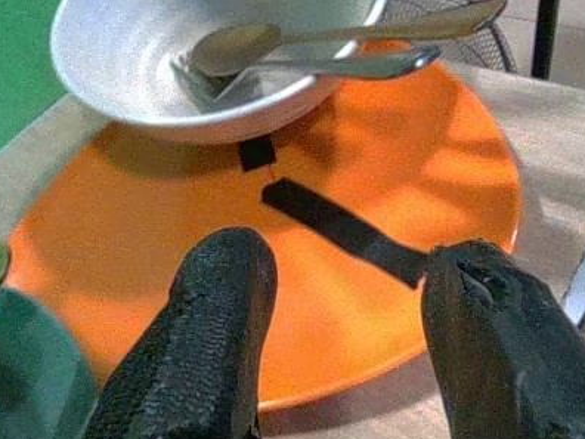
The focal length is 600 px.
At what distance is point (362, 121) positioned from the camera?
28.0 centimetres

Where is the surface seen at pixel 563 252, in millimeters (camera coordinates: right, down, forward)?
(99, 12, 220)

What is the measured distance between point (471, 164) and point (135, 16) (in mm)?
184

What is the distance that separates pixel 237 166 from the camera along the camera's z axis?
28.5 cm

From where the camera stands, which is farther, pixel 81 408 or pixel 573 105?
pixel 573 105

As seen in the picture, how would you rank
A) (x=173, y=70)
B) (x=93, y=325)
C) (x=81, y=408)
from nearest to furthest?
(x=81, y=408) → (x=93, y=325) → (x=173, y=70)

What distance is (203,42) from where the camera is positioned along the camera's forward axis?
0.314 meters

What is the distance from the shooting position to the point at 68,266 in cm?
26.8

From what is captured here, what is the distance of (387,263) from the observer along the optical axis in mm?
227

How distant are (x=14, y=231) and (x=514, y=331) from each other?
268 millimetres

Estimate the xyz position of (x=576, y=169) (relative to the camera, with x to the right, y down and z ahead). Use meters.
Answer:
(0.115, -0.020, 0.241)

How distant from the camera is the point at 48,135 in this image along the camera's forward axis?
36.3cm

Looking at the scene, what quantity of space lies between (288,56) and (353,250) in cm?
10.6

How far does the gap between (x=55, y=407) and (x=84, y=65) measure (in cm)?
15.2

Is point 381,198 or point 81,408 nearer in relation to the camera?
point 81,408

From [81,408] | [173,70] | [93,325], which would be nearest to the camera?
[81,408]

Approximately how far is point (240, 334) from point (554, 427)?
35mm

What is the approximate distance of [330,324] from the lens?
216mm

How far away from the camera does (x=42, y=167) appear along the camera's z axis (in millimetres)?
343

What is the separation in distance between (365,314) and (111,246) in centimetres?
12.4

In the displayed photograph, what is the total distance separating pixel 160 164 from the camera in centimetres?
30.2

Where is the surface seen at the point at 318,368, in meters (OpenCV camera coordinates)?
(0.009, 0.051, 0.204)
